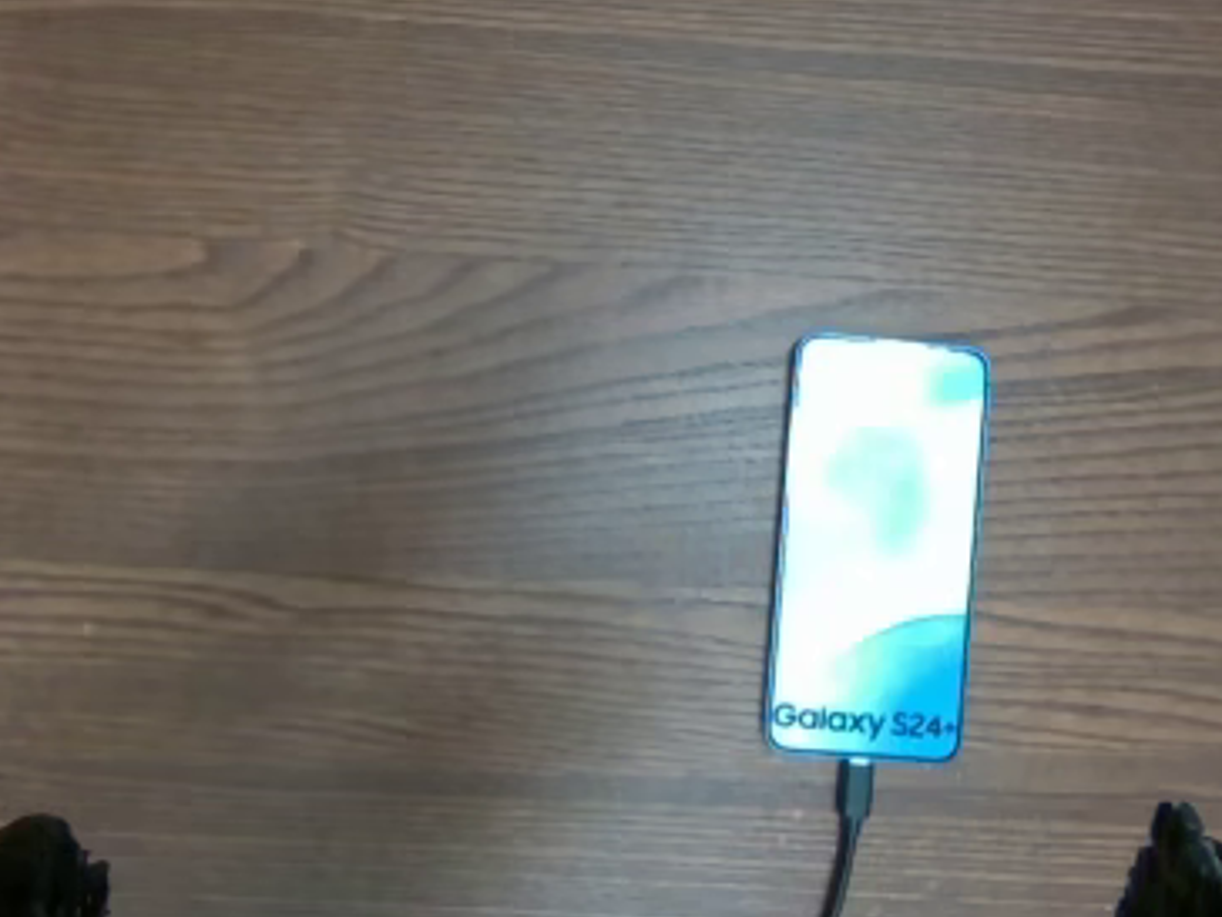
Q: the phone how wide
Report lengths in centimetres.
A: About 7.5 cm, judging by the image.
Q: the depth at the phone? Report lengths in centimetres.
A: Estimated at 41.3 cm.
Q: What is the maximum extent of the phone? Report lengths in centimetres.
A: Around 15.8 cm long.
